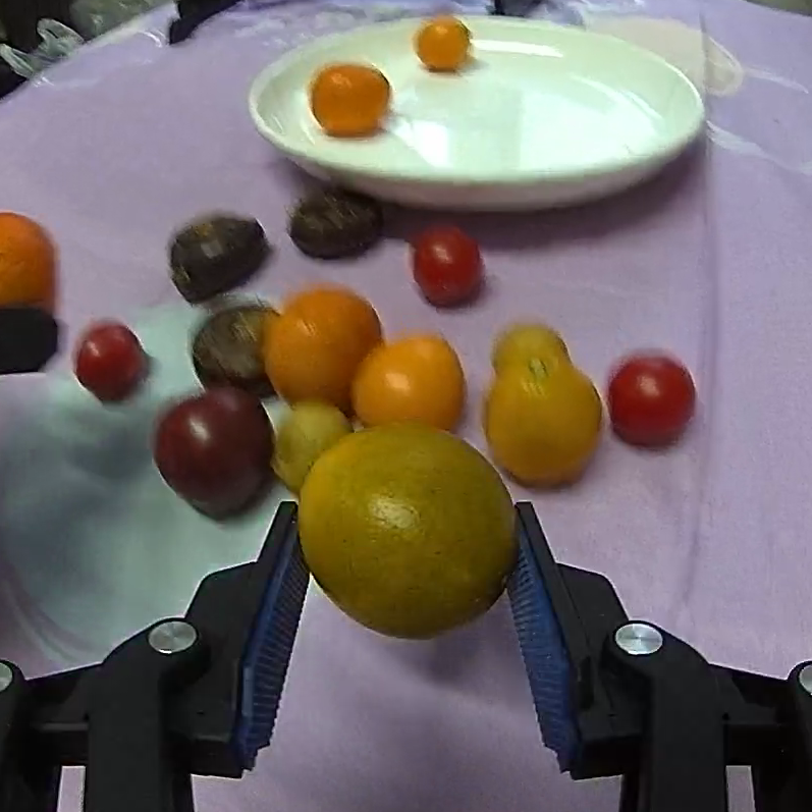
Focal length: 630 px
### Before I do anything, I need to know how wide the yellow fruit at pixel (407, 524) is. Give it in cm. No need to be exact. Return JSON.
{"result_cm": 4}

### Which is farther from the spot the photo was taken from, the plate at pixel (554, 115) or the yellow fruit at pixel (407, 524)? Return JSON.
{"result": "plate"}

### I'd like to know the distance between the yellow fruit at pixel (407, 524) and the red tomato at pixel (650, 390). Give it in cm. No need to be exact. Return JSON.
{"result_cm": 12}

